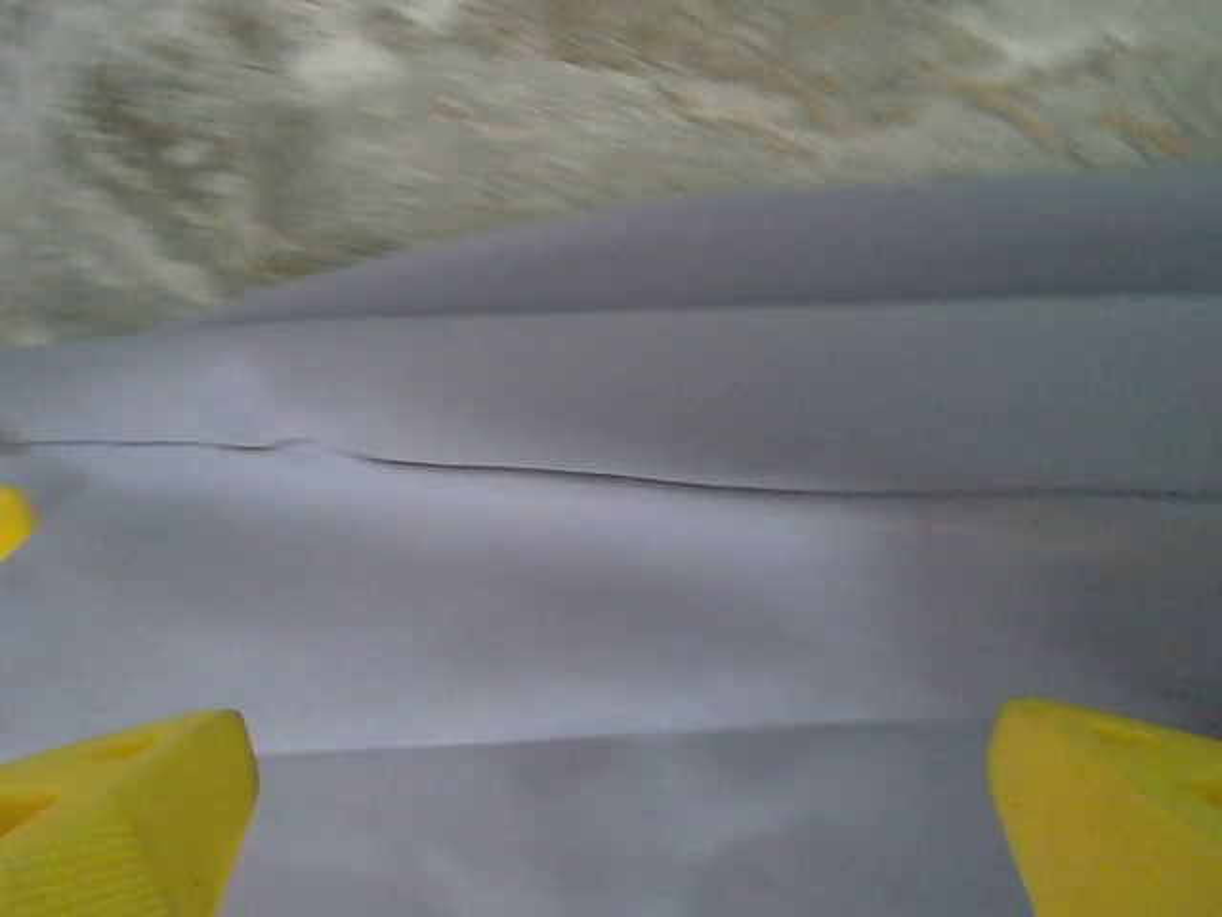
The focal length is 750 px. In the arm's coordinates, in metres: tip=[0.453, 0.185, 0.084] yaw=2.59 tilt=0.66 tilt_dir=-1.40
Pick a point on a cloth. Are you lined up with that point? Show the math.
Cloth: at (631, 612)
Where the gripper would land if lowered straight down: (751, 653)
Error right in the picture ~ -0.024 m
Error up in the picture ~ 0.007 m
Picture right, in the arm's axes = (cos(yaw), sin(yaw)) = (cos(2.59), sin(2.59)) = (-0.852, 0.524)
Picture up, in the arm's axes = (-sin(yaw), cos(yaw)) = (-0.524, -0.852)
Move = error right * picture right + error up * picture up = -0.024 * (-0.852, 0.524) + 0.007 * (-0.524, -0.852) = (0.017, -0.019) m
Target = tip + move = (0.453, 0.185) + (0.017, -0.019) = (0.470, 0.166) m
Length of the move = sqrt(0.017**2 + (-0.019)**2) = 0.025 m
Lined up (within 0.02 m)? 0.025 >= 0.02, so no
